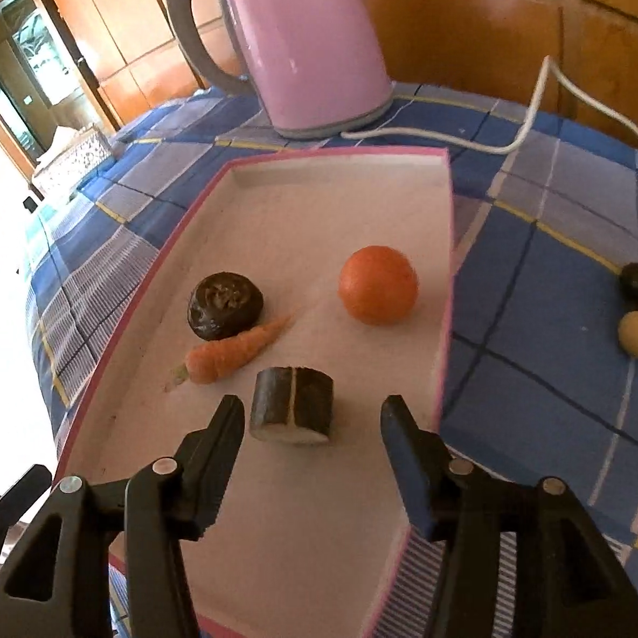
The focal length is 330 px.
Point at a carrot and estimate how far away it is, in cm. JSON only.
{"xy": [209, 361], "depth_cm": 16.6}
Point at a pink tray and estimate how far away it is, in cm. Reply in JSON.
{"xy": [299, 554], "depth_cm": 12.0}
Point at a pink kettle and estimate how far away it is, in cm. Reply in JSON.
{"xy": [293, 35], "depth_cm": 22.3}
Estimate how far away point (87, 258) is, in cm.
32.7
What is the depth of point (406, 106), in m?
0.307
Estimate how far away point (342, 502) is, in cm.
12.9
